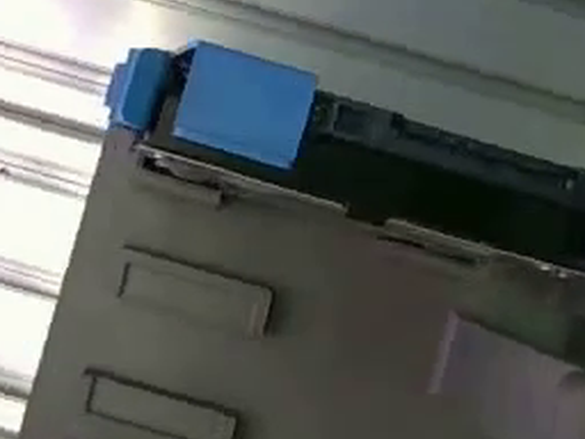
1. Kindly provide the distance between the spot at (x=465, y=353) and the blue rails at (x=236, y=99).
6.7 inches
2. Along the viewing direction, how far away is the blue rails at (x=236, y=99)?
7.3 inches
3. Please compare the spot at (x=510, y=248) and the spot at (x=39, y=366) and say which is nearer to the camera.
the spot at (x=510, y=248)
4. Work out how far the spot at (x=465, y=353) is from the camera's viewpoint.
12.8 inches
